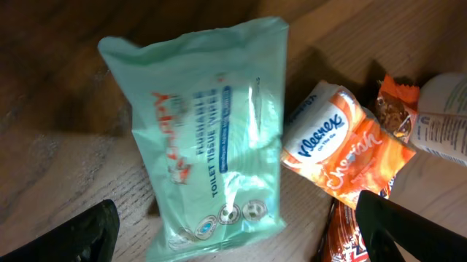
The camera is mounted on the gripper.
Q: Figure out the three-component gripper-frame offset to the pale teal plastic packet. Answer in inches. Just the number. Use signs: + is right and down and forward.
A: (-0.5, -1.9, 1.1)
